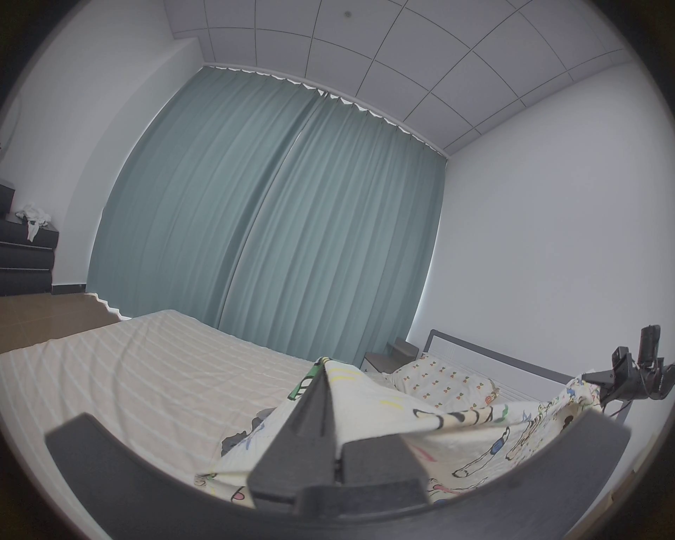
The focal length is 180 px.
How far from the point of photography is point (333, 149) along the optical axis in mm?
1511

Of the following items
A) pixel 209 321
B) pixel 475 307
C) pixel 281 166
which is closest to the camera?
pixel 475 307

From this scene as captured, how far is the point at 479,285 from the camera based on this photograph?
1109 millimetres

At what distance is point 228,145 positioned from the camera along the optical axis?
4.138 ft

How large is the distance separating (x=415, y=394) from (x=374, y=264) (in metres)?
1.048

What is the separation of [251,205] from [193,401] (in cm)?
131.5

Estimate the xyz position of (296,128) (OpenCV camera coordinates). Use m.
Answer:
(-0.371, -1.327, 1.420)

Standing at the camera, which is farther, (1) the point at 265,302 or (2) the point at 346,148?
(2) the point at 346,148

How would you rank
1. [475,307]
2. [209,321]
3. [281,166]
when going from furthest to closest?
[281,166], [209,321], [475,307]

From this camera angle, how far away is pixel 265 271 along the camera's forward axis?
1345mm

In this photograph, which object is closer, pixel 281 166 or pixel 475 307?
pixel 475 307

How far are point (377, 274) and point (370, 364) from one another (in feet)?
2.661

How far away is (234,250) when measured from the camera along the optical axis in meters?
1.276

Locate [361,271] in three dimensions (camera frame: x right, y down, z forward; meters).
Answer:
(0.208, 0.014, 1.530)

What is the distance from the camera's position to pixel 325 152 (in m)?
1.488

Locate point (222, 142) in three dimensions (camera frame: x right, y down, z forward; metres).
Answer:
(-1.017, -1.128, 1.246)

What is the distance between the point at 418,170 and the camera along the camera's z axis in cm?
176.1

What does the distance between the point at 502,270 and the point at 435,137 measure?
172.5cm

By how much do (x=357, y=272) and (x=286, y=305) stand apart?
0.634m

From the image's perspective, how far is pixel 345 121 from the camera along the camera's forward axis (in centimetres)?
154.7

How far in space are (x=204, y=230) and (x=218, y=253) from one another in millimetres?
230

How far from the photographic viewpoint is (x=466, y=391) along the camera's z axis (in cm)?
74.4
